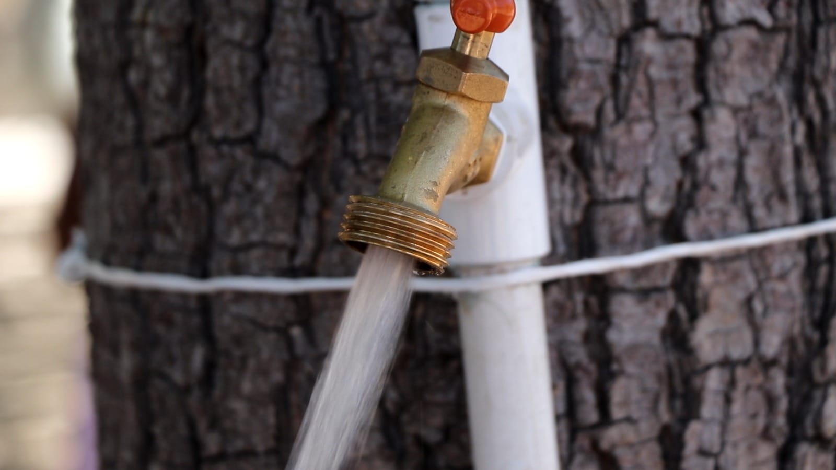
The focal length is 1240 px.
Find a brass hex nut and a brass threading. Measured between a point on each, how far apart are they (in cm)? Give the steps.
Brass hex nut: pixel (462, 74), depth ~ 30.0 cm
Brass threading: pixel (398, 232), depth ~ 28.5 cm
Gap in the image plane ~ 4.1 cm
Depth gap = 30.0 - 28.5 = 1.5 cm
Total distance = sqrt(gap in the image plane**2 + depth gap**2) = sqrt(4.1**2 + 1.5**2) = 4.4 cm
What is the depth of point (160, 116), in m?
0.387
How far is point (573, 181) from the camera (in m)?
0.366
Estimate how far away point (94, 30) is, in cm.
40.8
